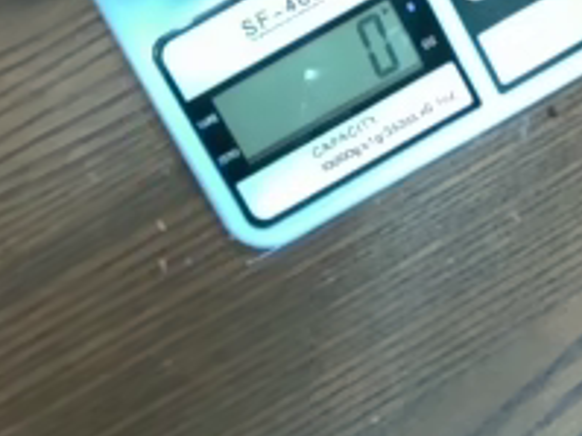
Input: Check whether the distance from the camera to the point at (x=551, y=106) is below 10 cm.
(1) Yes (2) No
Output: 2
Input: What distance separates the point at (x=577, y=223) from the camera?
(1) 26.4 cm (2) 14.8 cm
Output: 1
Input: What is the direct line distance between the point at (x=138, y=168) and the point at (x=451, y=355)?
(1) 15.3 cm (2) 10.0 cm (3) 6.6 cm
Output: 2
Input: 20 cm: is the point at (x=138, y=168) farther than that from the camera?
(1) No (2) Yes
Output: 2
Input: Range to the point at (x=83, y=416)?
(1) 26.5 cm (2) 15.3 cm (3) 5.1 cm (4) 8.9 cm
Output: 1
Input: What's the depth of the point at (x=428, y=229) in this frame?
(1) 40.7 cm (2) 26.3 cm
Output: 2
